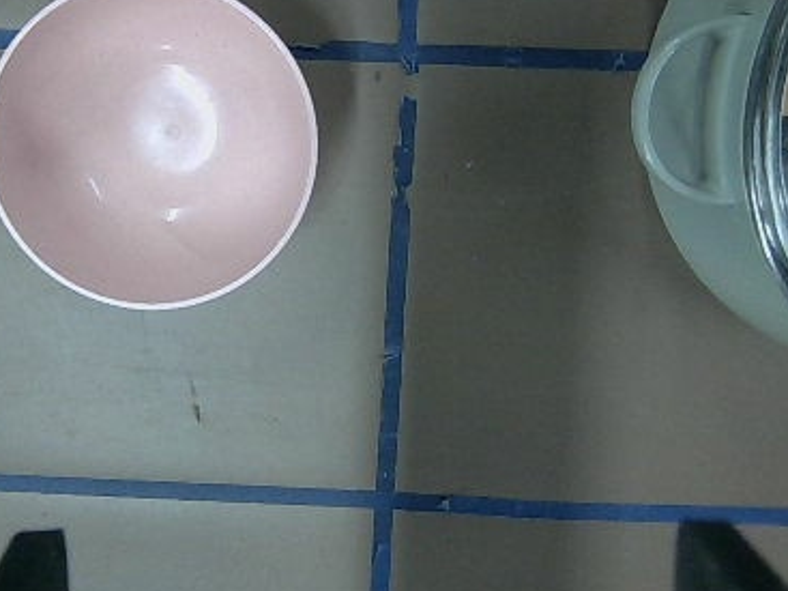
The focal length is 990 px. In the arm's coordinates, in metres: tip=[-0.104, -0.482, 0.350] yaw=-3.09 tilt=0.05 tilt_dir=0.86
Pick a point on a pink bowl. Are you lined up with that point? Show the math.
Pink bowl: at (149, 138)
Where the gripper would land: (337, 207)
Offset right in the picture ≈ -0.095 m
Offset up in the picture ≈ 0.037 m
Picture right, in the arm's axes = (cos(yaw), sin(yaw)) = (cos(-3.09), sin(-3.09)) = (-0.999, -0.052)
Picture up, in the arm's axes = (-sin(yaw), cos(yaw)) = (0.052, -0.999)
Move = offset right · picture right + offset up · picture up = -0.095 · (-0.999, -0.052) + 0.037 · (0.052, -0.999) = (0.097, -0.032) m
Target = tip + move = (-0.104, -0.482) + (0.097, -0.032) = (-0.007, -0.514) m
Distance to move = √(0.097² + (-0.032)²) = 0.102 m
Lined up (within 0.02 m)? 0.102 ≥ 0.02, so no
